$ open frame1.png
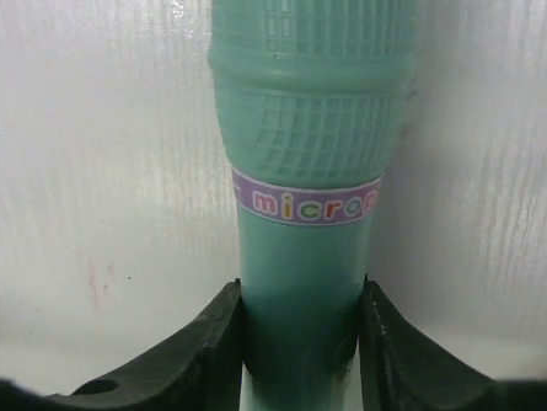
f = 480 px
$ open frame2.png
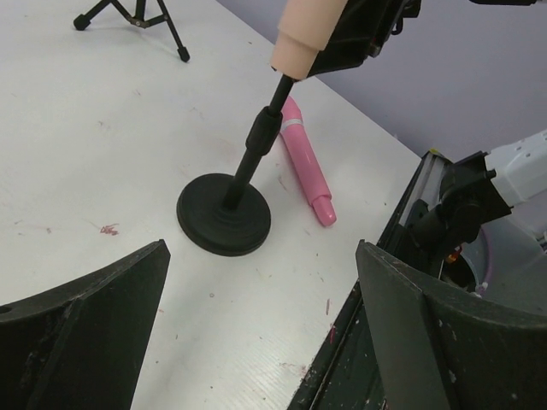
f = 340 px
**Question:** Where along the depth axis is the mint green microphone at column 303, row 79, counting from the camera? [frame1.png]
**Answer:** 9.0 centimeters

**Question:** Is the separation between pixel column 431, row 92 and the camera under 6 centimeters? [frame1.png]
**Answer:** no

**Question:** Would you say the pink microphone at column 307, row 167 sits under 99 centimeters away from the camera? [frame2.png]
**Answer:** yes

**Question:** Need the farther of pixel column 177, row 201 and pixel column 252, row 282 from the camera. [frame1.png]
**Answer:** pixel column 177, row 201

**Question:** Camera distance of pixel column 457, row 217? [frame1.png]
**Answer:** 13.4 centimeters

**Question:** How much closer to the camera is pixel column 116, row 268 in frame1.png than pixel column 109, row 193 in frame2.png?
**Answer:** 17.0 centimeters

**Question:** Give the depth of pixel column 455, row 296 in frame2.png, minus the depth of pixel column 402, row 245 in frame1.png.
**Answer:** -5.7 centimeters

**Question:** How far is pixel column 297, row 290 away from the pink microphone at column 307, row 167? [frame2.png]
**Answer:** 17.9 centimeters

